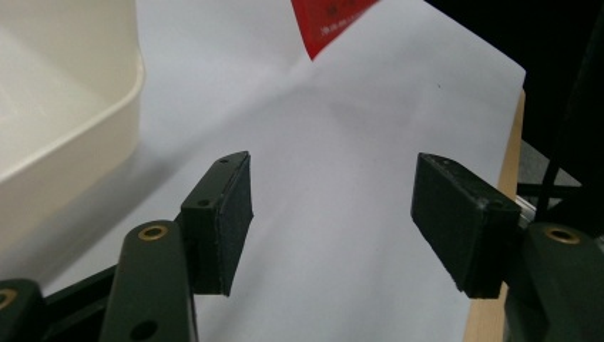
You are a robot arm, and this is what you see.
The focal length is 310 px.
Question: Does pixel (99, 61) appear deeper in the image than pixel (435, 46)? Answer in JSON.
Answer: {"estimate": false}

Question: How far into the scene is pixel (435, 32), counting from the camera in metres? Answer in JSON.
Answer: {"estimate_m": 0.345}

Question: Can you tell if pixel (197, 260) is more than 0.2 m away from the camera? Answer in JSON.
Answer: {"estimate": false}

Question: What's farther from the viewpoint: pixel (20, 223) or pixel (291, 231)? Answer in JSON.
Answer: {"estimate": "pixel (291, 231)"}

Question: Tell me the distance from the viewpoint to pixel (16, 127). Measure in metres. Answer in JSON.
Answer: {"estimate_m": 0.153}

